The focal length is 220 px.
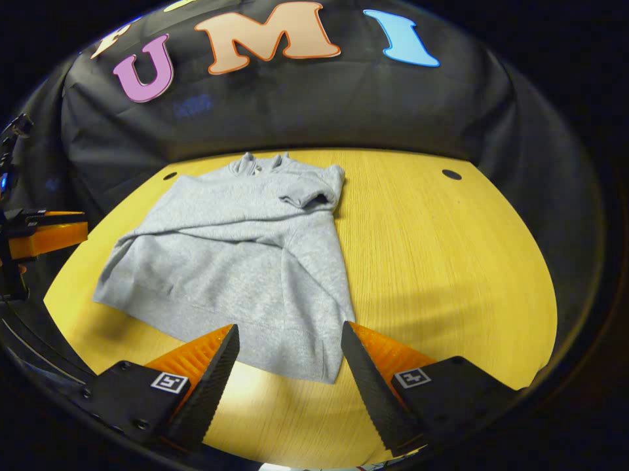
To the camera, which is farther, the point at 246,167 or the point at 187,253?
the point at 246,167

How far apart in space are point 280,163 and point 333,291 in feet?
1.265

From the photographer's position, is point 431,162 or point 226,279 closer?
point 226,279

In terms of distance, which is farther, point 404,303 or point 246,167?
point 246,167

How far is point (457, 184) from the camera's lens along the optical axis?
43.4 centimetres

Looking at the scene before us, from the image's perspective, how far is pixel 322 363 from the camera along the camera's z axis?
164 mm

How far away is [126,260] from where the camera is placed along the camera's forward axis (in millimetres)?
247

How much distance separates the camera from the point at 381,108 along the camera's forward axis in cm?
47.1

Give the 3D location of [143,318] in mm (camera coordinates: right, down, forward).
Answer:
(-214, 121, 182)

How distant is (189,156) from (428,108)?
0.812 metres

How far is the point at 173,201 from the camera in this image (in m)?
0.342

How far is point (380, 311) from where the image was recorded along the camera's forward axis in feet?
0.682

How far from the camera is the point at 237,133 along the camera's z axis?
550mm

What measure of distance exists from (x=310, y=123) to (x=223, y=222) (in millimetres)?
434

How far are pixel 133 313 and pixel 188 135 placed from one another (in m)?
0.640

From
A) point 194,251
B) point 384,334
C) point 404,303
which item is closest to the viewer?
point 384,334

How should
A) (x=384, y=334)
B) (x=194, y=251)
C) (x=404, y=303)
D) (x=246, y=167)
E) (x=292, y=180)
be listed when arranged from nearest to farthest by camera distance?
(x=384, y=334), (x=404, y=303), (x=194, y=251), (x=292, y=180), (x=246, y=167)

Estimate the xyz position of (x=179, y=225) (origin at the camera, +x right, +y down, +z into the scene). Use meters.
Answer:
(-0.224, -0.021, 0.299)

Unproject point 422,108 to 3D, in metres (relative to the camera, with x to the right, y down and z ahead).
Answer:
(0.332, -0.418, 0.447)

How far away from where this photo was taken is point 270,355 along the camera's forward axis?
17.2cm

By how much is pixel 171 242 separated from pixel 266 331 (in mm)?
231

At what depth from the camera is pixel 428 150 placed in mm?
547

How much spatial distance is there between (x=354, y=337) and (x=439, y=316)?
13.9 centimetres
